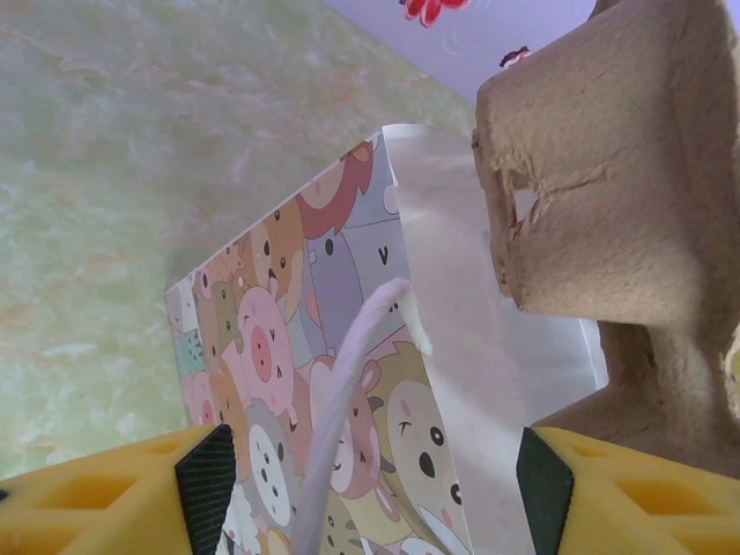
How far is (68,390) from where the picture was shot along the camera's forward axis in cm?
29.6

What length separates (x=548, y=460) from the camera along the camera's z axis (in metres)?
0.079

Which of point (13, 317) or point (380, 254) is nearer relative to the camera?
point (380, 254)

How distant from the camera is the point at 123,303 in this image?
1.077 ft

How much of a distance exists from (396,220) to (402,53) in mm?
539

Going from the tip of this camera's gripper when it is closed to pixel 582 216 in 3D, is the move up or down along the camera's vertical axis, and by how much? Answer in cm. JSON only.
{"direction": "up", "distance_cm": 4.3}

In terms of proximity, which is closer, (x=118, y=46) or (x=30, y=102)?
(x=30, y=102)

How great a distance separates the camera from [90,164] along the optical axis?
1.101 ft

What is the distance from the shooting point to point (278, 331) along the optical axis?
0.694 feet

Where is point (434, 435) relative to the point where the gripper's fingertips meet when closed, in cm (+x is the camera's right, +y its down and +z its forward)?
(1.8, 1.8, 4.3)

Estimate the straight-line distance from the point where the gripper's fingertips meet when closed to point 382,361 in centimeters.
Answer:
5.8

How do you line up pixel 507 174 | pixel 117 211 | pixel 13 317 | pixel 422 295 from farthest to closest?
pixel 117 211 → pixel 13 317 → pixel 422 295 → pixel 507 174

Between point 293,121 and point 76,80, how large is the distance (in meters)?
0.191

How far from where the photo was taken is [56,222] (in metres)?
0.313

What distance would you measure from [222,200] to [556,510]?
37.5cm

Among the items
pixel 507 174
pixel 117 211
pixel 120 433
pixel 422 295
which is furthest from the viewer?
pixel 117 211

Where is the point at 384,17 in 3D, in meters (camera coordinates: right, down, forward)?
(0.018, -0.318, 0.554)

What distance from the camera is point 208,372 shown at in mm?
289

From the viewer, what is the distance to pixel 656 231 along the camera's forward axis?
0.093 m

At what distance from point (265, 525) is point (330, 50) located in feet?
1.601

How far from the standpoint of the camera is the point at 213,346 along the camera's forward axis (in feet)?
0.910

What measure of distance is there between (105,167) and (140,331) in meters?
0.128

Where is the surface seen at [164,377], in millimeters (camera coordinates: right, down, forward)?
(-152, 74, 334)

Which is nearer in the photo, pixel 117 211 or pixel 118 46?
pixel 117 211

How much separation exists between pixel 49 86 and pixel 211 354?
237 millimetres

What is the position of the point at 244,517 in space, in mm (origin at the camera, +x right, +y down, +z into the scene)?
(-72, 138, 259)

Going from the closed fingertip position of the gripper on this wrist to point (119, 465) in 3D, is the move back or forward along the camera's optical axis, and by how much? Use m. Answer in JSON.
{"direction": "back", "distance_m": 0.024}
